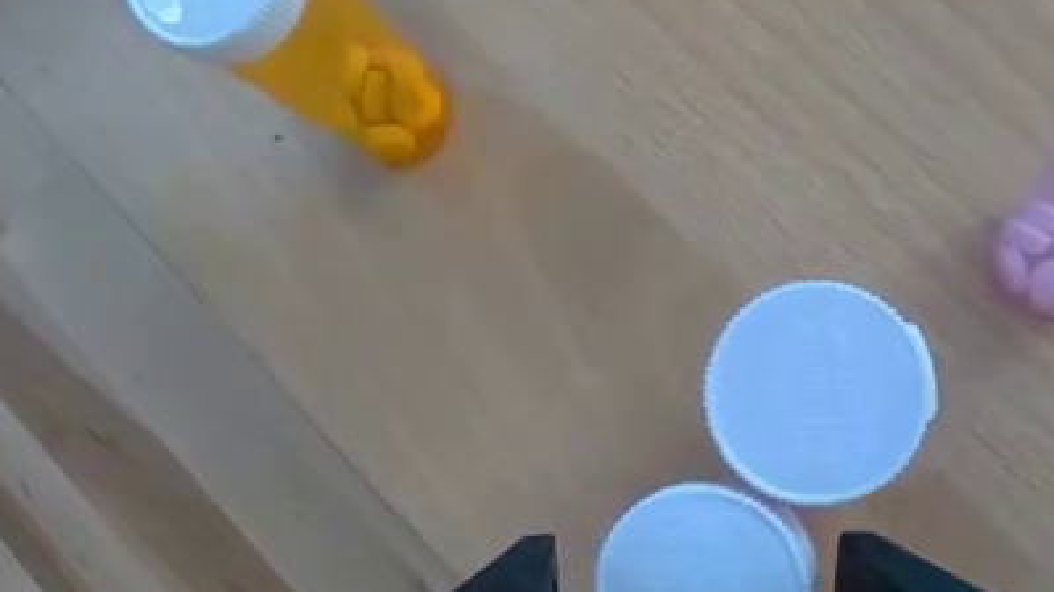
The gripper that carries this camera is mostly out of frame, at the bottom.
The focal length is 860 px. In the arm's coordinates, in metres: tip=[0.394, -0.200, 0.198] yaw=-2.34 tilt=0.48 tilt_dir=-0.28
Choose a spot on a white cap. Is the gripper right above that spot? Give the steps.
White cap: at (709, 564)
Going straight down, the gripper lands at: (712, 567)
Offset right in the image ≈ 0.001 m
Offset up in the image ≈ 0.001 m
Image right, in the arm's axes = (cos(yaw), sin(yaw)) = (cos(-2.34), sin(-2.34)) = (-0.696, -0.718)
Image up, in the arm's axes = (-sin(yaw), cos(yaw)) = (0.718, -0.696)
Move = offset right * image right + offset up * image up = 0.001 * (-0.696, -0.718) + 0.001 * (0.718, -0.696) = (0.000, -0.001) m
New position = tip + move = (0.394, -0.200) + (0.000, -0.001) = (0.394, -0.201) m
Distance to move = sqrt(0.000^2 + (-0.001)^2) = 0.001 m
Lined up (within 0.02 m)? 0.001 < 0.02, so yes
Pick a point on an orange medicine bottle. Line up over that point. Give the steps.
Orange medicine bottle: at (252, 6)
Going straight down, the gripper lands at: (712, 567)
Offset right in the image ≈ -0.060 m
Offset up in the image ≈ 0.075 m
Image right, in the arm's axes = (cos(yaw), sin(yaw)) = (cos(-2.34), sin(-2.34)) = (-0.696, -0.718)
Image up, in the arm's axes = (-sin(yaw), cos(yaw)) = (0.718, -0.696)
Move = offset right * image right + offset up * image up = -0.060 * (-0.696, -0.718) + 0.075 * (0.718, -0.696) = (0.096, -0.009) m
New position = tip + move = (0.394, -0.200) + (0.096, -0.009) = (0.490, -0.209) m
Distance to move = sqrt(0.096^2 + (-0.009)^2) = 0.096 m
Lined up to begin with (within 0.02 m)? 0.096 >= 0.02, so no
